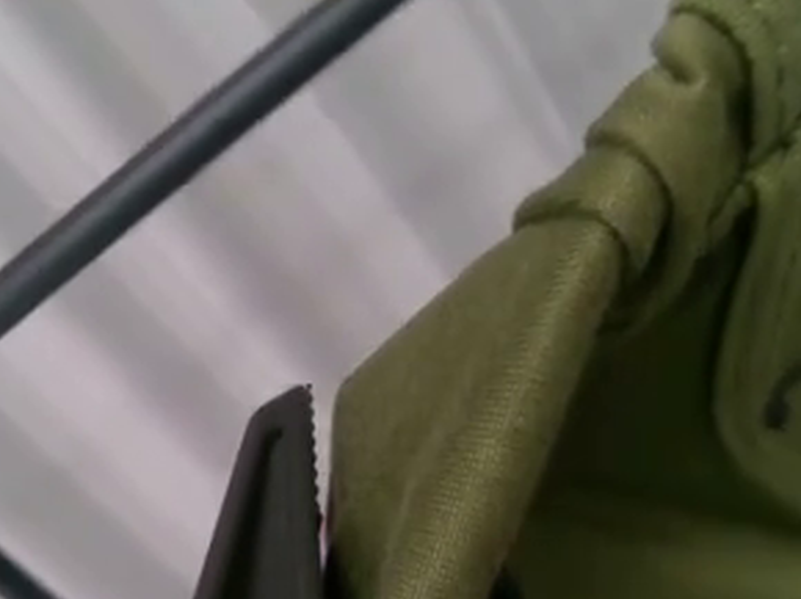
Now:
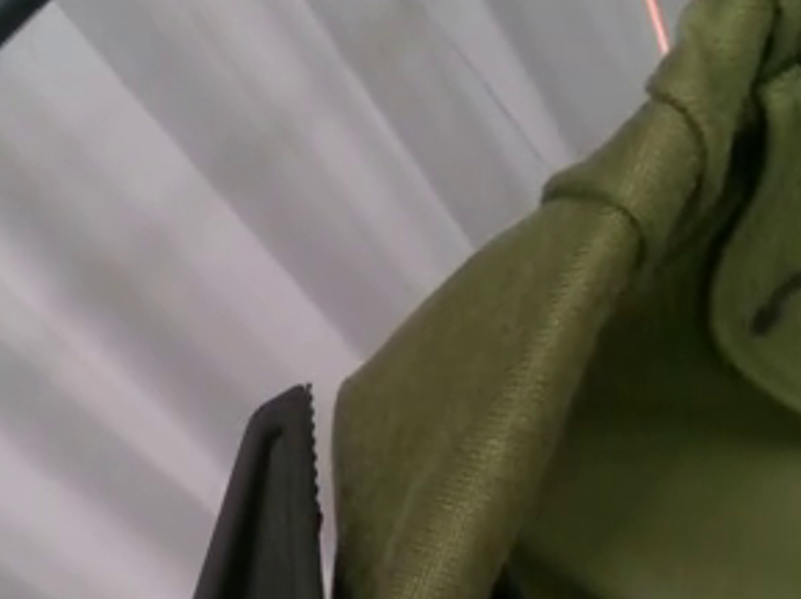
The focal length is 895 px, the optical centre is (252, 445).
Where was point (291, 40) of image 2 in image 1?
[495, 62]
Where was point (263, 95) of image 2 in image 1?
[459, 116]
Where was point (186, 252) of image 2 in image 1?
[364, 266]
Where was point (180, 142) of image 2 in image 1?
[372, 159]
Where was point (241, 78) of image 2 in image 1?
[439, 98]
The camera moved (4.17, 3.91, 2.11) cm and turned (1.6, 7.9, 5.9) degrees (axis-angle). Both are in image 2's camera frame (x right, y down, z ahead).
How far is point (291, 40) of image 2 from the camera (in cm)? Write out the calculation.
Same point in image 1: (495, 62)
Lens distortion: small
Corrected for the turn = (495, 62) rotated by (-1.6, -7.9, -5.9) degrees = (327, 84)
Shift in y = 84 - 40 = 44 px
Pixels from centre = 84 - 445 = -361 px
Depth = (focal length × move down - pixels from centre × move ahead) / shift = (895 × 3.91 - (-361) × 2.11) / 44 = (3499.45 - (-761.71)) / 44 = 4261.16 / 44 = 96.8 cm
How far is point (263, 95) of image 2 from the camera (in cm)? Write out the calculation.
Same point in image 1: (459, 116)
Lens distortion: small
Corrected for the turn = (459, 116) rotated by (-1.6, -7.9, -5.9) degrees = (299, 137)
Shift in y = 137 - 95 = 42 px
Pixels from centre = 137 - 445 = -308 px
Depth = (focal length × move down - pixels from centre × move ahead) / shift = (895 × 3.91 - (-308) × 2.11) / 42 = (3499.45 - (-649.88)) / 42 = 4149.33 / 42 = 98.8 cm
